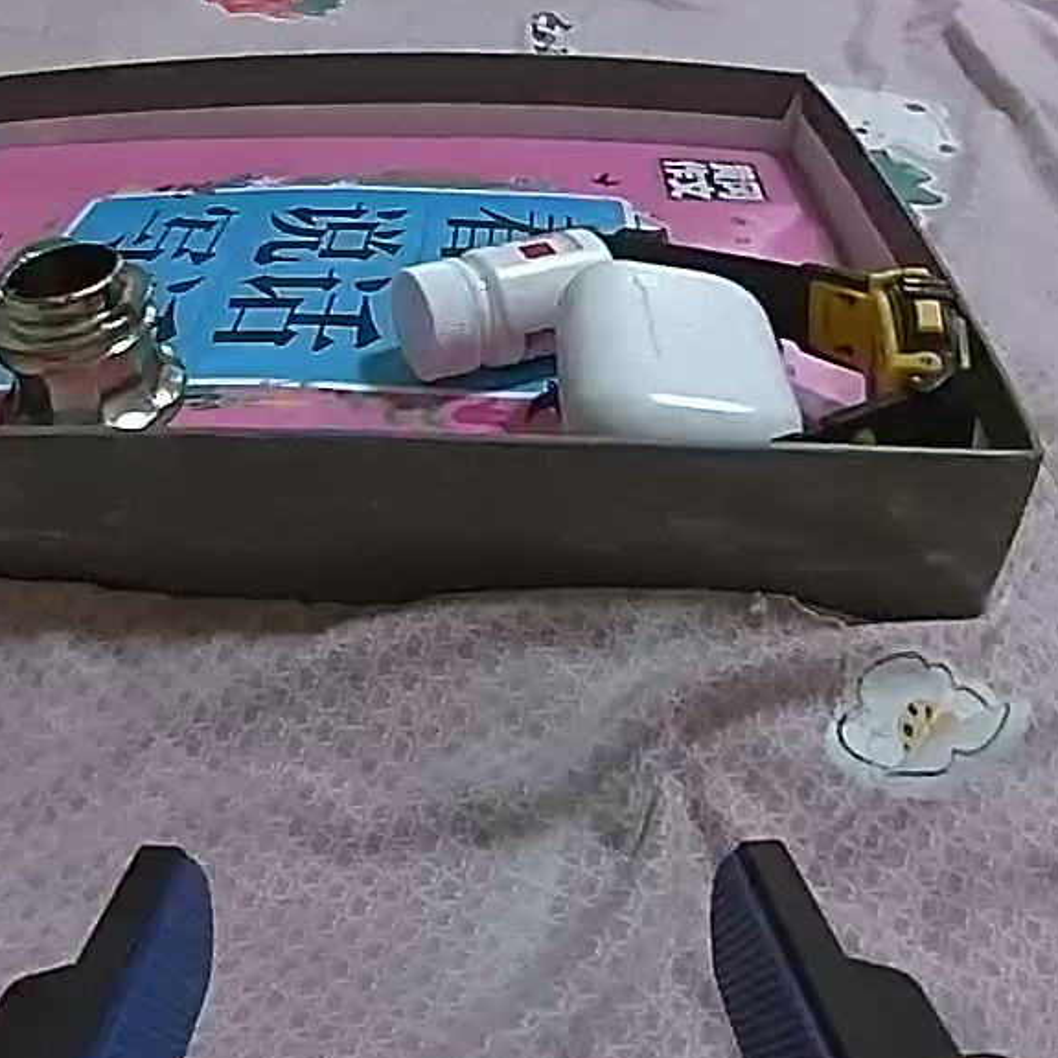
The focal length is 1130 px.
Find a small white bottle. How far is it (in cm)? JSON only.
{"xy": [492, 304], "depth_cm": 23.4}
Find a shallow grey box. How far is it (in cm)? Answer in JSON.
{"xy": [299, 516], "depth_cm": 19.3}
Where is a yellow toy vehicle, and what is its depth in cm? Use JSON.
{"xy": [897, 322], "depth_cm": 19.8}
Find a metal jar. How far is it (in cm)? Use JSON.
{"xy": [81, 341], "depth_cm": 21.6}
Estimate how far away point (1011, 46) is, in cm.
46.6
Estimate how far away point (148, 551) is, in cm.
20.0
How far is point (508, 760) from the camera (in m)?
0.184
